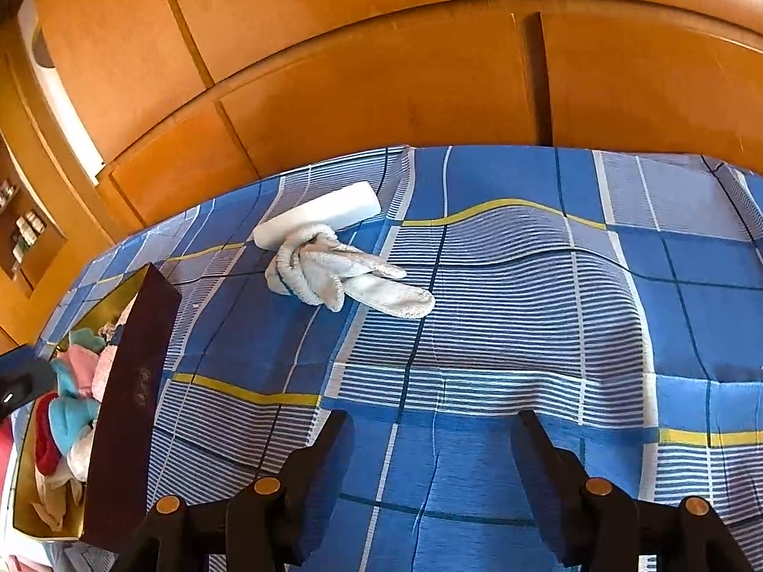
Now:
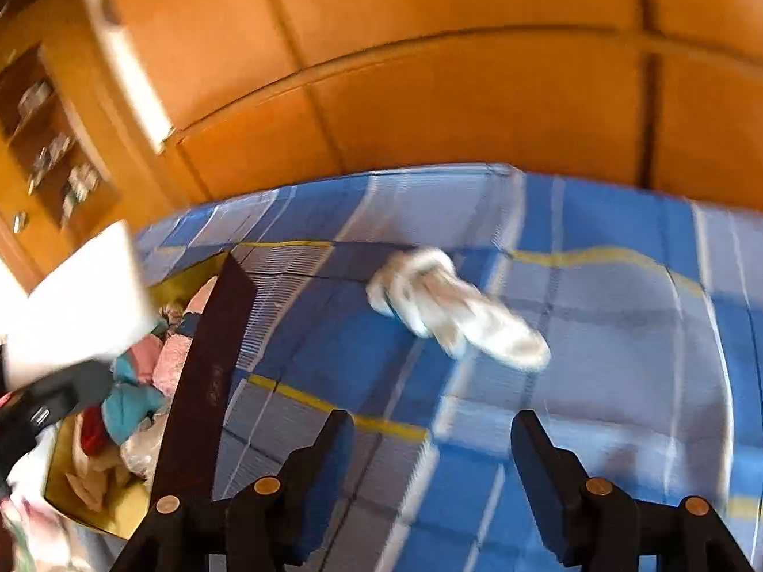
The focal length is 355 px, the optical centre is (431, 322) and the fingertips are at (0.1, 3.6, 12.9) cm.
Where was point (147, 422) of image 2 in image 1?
[86, 429]
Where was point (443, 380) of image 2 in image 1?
[333, 345]
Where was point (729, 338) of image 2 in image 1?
[642, 270]
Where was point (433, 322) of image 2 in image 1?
[318, 286]
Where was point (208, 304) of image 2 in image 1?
[130, 313]
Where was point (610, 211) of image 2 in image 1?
[502, 168]
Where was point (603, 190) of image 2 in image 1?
[495, 150]
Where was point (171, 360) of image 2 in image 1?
[105, 369]
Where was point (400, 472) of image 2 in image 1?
[296, 439]
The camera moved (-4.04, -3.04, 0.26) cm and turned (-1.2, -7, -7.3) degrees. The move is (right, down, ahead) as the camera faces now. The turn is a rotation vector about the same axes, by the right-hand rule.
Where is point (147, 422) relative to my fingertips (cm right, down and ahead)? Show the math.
Same point in image 1: (86, 429)
Lens distortion: too large to triangulate
Depth ≈ 20.1 cm
Right of the camera ≈ -22.1 cm
Down from the camera ≈ 7.7 cm
From the fingertips = (right, down, depth) - fingertips = (-22.1, 7.7, 20.1) - (0.1, 3.6, 12.9) = (-22.2, 4.1, 7.2) cm
Is that point where the fingertips would close? no
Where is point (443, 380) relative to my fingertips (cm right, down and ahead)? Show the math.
Same point in image 1: (333, 345)
Lens distortion: small
With the camera's turn undone = (333, 345) rotated by (1.2, 7, 7.3) degrees = (377, 327)
Parallax in x = 377 - 443 = -66 px
Pixels from centre = 377 - 431 = -54 px
Depth = (focal length * move right - pixels from centre * move ahead) / parallax = (355 * (-4.04) - (-54) * 0.26) / (-66) = (-1434.2 - (-14.04)) / (-66) = -1420.16 / (-66) = 21.5 cm
Right of the camera = (x - centre x) * depth / focal length = (443 - 431) * 21.5 / 355 = 0.7 cm
Down from the camera = (y - centre y) * depth / focal length = (380 - 322) * 21.5 / 355 = 3.5 cm
From the fingertips = (right, down, depth) - fingertips = (0.7, 3.5, 21.5) - (0.1, 3.6, 12.9) = (0.6, -0.1, 8.6) cm
Is that point where the fingertips would close? no
